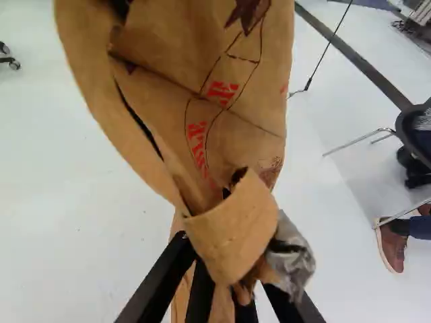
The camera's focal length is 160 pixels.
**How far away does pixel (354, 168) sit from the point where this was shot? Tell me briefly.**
The depth is 1.18 m.

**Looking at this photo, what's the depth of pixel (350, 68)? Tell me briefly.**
The camera is 1.87 m from pixel (350, 68).

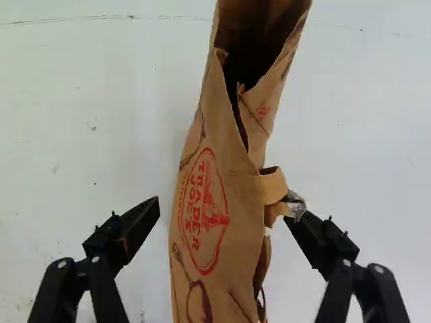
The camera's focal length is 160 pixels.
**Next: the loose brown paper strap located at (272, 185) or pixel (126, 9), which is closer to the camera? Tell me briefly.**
That's the loose brown paper strap located at (272, 185).

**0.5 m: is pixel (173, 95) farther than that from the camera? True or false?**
False.

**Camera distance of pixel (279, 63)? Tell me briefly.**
It's about 0.10 m away.

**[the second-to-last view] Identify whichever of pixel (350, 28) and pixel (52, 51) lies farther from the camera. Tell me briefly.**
That would be pixel (350, 28).

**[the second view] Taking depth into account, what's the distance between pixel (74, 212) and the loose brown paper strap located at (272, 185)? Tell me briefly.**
I'd say 0.53 m.

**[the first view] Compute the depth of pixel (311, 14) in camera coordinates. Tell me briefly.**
It's 2.59 m away.

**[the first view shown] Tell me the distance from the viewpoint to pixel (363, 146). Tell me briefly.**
It's roughly 1.29 m from the lens.

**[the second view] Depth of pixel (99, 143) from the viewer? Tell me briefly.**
Close to 0.41 m.

